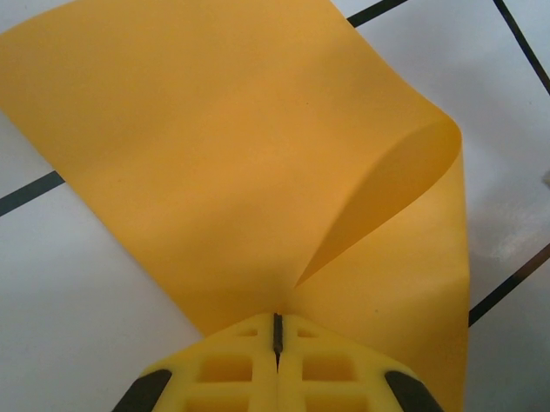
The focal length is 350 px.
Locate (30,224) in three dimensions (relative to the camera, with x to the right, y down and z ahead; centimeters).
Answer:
(-6.2, 0.5, 8.6)

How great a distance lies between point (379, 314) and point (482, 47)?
9.8 cm

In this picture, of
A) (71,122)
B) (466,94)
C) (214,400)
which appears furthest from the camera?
(466,94)

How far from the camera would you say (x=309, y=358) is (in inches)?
2.78

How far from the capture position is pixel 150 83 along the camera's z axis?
0.10 meters

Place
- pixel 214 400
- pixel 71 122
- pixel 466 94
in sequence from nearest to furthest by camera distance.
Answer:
1. pixel 214 400
2. pixel 71 122
3. pixel 466 94

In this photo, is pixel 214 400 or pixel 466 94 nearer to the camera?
pixel 214 400

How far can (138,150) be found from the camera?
3.64 inches

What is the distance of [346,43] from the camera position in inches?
4.27

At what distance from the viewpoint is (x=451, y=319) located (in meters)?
0.10

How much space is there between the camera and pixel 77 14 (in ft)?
0.30

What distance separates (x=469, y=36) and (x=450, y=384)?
0.377ft

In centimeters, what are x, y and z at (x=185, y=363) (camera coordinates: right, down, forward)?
(-1.7, 3.1, 6.6)

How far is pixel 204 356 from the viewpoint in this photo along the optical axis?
7.0 centimetres

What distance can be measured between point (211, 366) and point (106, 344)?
0.03 m

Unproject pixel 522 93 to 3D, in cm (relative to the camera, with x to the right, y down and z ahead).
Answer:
(8.7, -4.0, 12.1)

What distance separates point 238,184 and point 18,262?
0.06 metres

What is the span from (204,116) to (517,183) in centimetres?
10.6

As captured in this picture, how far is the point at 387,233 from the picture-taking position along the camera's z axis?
104mm

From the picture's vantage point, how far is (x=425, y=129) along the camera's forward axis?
0.11 metres

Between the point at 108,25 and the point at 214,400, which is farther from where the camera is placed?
the point at 108,25

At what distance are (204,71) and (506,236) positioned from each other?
11.0 centimetres

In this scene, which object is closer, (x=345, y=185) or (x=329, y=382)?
(x=329, y=382)
